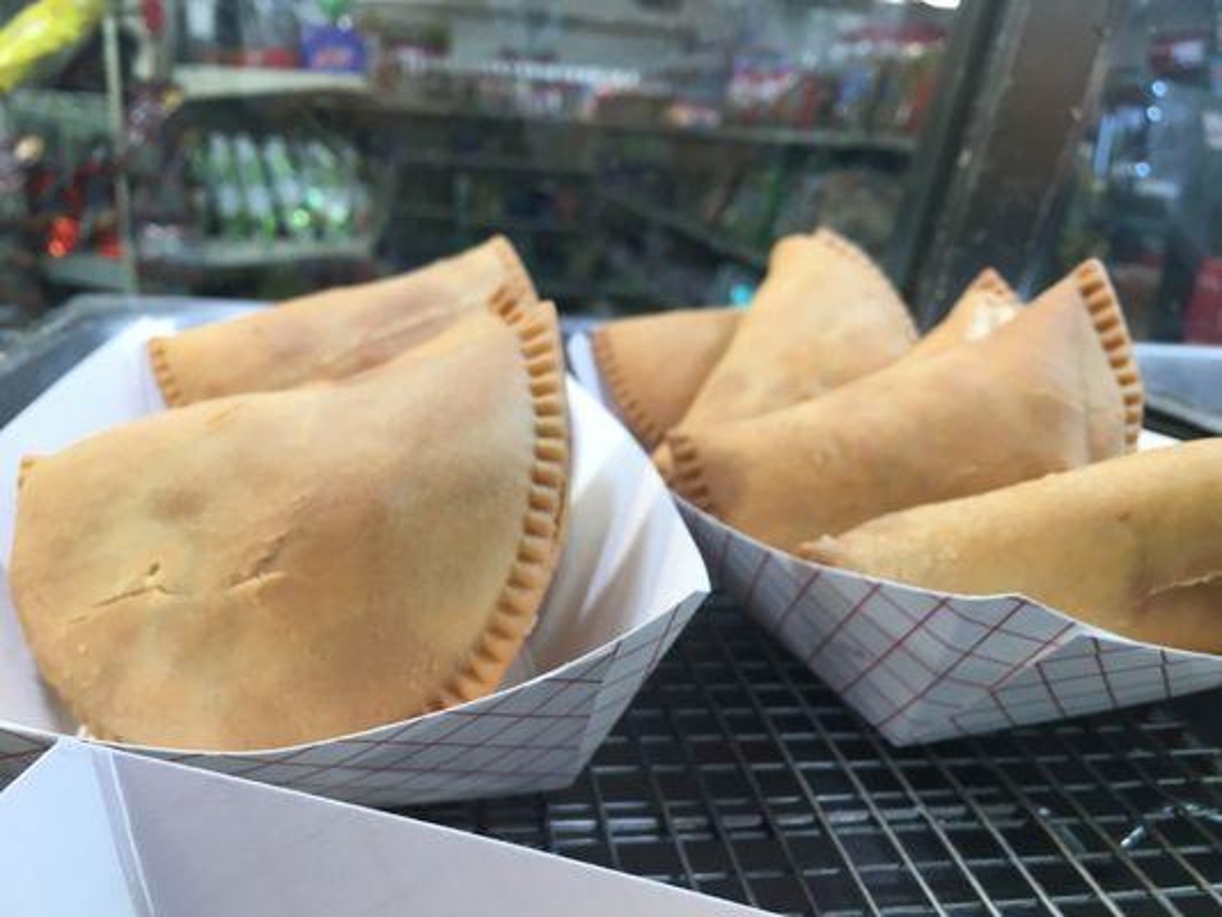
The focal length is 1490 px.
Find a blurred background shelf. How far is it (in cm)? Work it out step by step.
Position in the image: (264, 253)
Opposite edges: (141, 260), (372, 248)
Span in pixels = sqrt((372 - 141)^2 + (260 - 248)^2) = 231 px
Actual span: about 49.4 cm
Distance from the camera = focal length * actual span / span in pixels = 1490 * 49.4 / 231 = 318.6 cm
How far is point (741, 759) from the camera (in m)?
1.249
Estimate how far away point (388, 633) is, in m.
1.193
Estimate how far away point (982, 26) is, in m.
1.719
